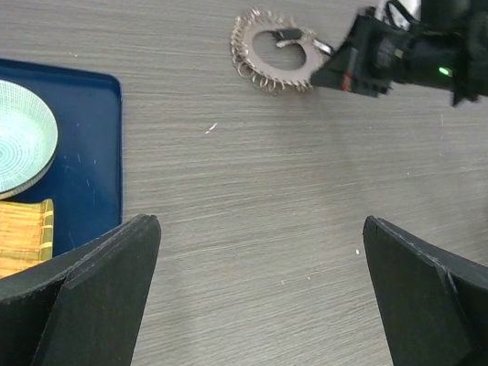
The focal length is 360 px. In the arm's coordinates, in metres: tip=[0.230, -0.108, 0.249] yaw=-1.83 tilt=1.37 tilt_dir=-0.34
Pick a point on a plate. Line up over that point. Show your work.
Plate: at (16, 132)
Spot straight below the gripper: (171, 304)
Gap right in the image ≈ -0.156 m
Gap up in the image ≈ 0.129 m
Image right, in the arm's axes = (cos(yaw), sin(yaw)) = (cos(-1.83), sin(-1.83)) = (-0.256, -0.967)
Image up, in the arm's axes = (-sin(yaw), cos(yaw)) = (0.967, -0.256)
Move = gap right * image right + gap up * image up = -0.156 * (-0.256, -0.967) + 0.129 * (0.967, -0.256) = (0.165, 0.118) m
New position = tip + move = (0.230, -0.108) + (0.165, 0.118) = (0.395, 0.010) m
Length of the move = sqrt(0.165^2 + 0.118^2) = 0.203 m
Lined up before the move (within 0.02 m)? 0.203 >= 0.02, so no
